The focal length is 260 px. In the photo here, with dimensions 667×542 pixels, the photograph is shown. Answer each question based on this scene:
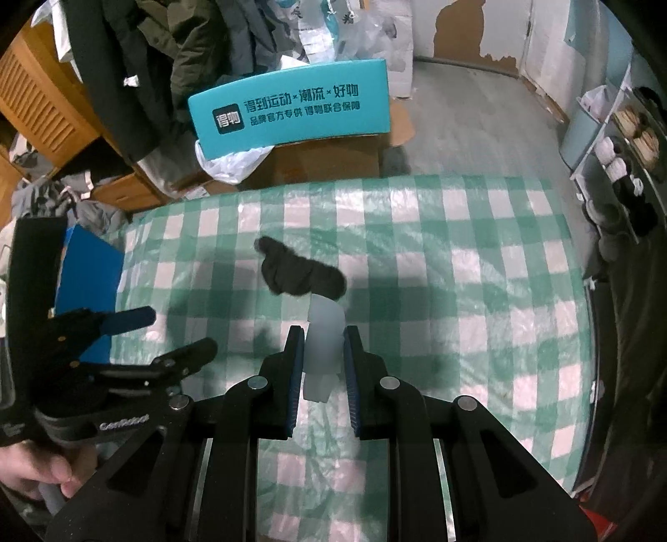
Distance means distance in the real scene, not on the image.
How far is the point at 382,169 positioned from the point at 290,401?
2.599 feet

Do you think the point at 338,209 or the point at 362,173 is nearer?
the point at 338,209

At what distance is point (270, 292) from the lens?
272mm

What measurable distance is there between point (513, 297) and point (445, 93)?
111.7 centimetres

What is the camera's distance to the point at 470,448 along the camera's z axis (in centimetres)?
4.6

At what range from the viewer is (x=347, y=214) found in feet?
0.905

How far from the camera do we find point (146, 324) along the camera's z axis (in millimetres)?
188

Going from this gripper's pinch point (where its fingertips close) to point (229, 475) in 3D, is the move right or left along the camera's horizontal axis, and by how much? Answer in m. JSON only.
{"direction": "left", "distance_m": 0.022}

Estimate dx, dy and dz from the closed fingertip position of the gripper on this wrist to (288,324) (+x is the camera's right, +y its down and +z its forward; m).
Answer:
(-0.037, 0.020, 0.130)

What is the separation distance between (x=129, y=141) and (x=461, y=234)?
0.681 m

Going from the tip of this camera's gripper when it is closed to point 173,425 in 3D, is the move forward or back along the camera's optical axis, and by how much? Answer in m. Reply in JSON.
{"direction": "back", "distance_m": 0.077}

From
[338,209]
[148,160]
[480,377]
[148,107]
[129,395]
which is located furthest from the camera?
[148,160]

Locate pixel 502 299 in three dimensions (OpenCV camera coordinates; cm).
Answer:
(18.6, 3.1, 21.8)

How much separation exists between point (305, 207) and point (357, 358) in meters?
0.220

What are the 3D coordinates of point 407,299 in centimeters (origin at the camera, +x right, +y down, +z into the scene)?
(8.3, 2.9, 24.5)

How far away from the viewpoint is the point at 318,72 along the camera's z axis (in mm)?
314

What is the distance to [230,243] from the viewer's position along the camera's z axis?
0.971 ft

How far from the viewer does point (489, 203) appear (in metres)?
0.243

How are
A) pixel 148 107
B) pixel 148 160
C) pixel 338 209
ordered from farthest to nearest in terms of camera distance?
1. pixel 148 160
2. pixel 148 107
3. pixel 338 209

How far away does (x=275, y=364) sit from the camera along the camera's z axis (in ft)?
0.299

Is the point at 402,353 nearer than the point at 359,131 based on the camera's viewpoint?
Yes

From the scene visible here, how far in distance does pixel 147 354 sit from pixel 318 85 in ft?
1.497

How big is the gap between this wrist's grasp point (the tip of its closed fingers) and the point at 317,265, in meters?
0.138

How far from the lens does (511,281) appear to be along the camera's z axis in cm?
21.9

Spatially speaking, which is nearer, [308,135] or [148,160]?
[308,135]

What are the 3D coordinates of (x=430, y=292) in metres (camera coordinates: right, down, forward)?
(0.108, 0.023, 0.242)

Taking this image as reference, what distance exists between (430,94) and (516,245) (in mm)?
1028
